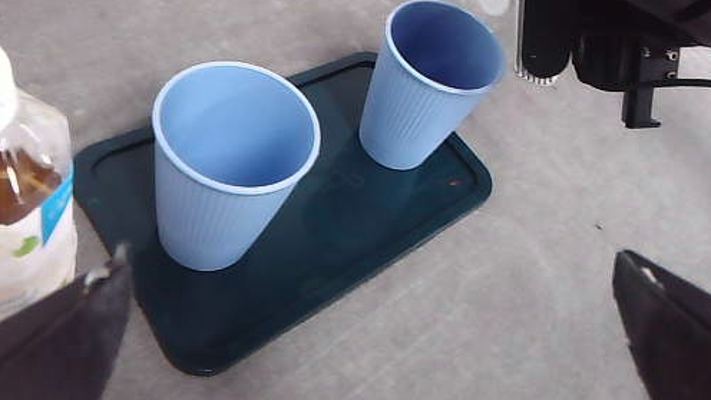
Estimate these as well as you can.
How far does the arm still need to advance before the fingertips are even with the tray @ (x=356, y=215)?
Around 29.3 cm forward.
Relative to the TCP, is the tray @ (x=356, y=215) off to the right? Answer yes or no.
No.
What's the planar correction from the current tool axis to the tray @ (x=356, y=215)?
The gripper should go 1.4 cm left and 15.1 cm down.
